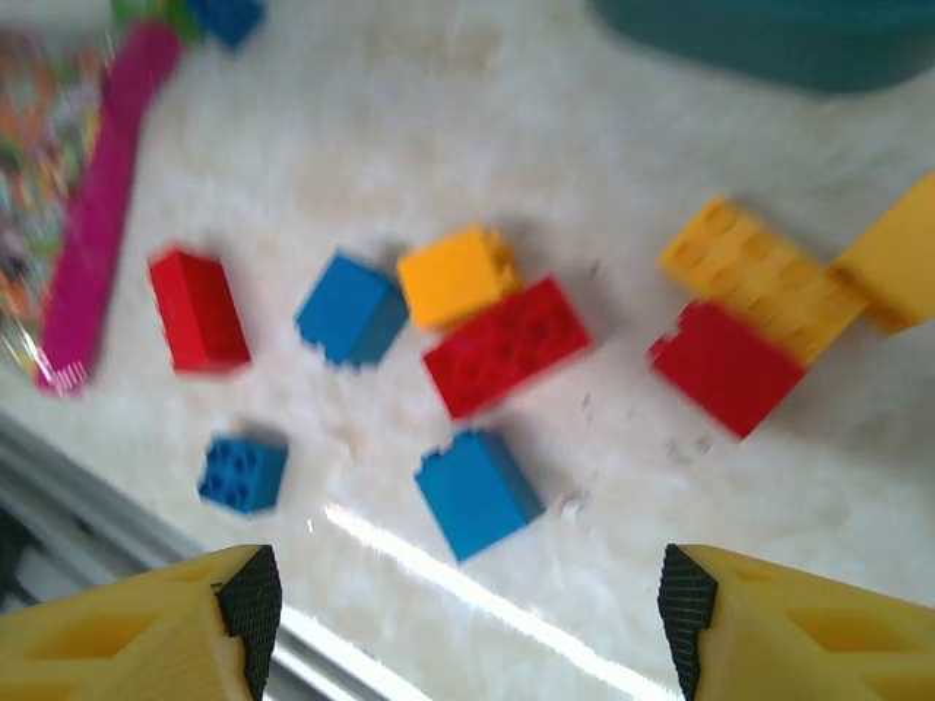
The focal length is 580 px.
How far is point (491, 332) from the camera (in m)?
0.230
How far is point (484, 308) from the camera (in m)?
0.228
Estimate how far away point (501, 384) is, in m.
0.226
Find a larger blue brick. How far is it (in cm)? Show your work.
Pixel: (478, 492)
Edges: (450, 446), (503, 538)
Size in the image = √((503 − 450)² + (538 − 446)²) = 106 px
Actual size ≈ 3.9 cm
Depth = focal length × actual size / size in the image = 580 × 3.9 / 106 = 21.3 cm
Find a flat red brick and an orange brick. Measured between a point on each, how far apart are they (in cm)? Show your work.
Flat red brick: pixel (507, 346), depth ≈ 22.8 cm
Orange brick: pixel (456, 272), depth ≈ 22.7 cm
Offset in the image plane ≈ 3.6 cm
Depth offset = 22.8 − 22.7 = 0.1 cm
Distance = √(offset in the image plane² + depth offset²) = √(3.6² + 0.1²) = 3.6 cm
